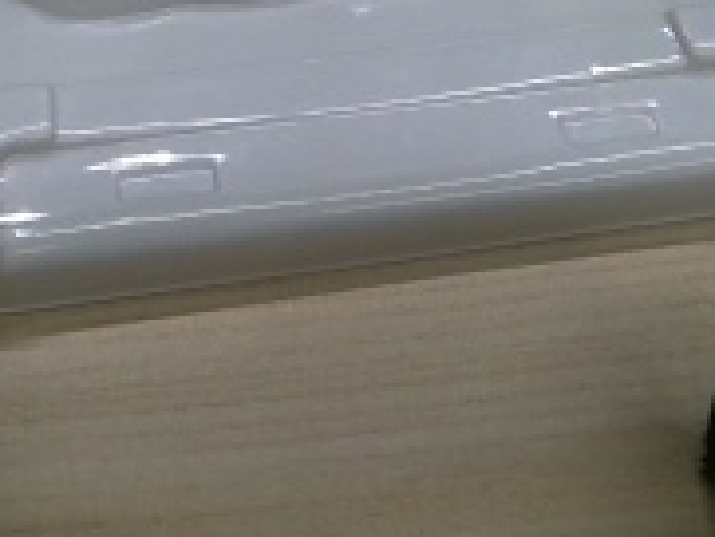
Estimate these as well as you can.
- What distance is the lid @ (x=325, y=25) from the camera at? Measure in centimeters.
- 12 centimeters.
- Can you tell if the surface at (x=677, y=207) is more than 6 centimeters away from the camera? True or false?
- True.
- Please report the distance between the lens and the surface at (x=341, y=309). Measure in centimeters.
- 11 centimeters.
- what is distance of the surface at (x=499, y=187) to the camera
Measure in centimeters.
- 11 centimeters.
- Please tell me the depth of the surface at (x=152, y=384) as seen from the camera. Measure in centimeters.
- 10 centimeters.
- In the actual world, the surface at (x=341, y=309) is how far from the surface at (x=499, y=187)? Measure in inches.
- 1 inch.
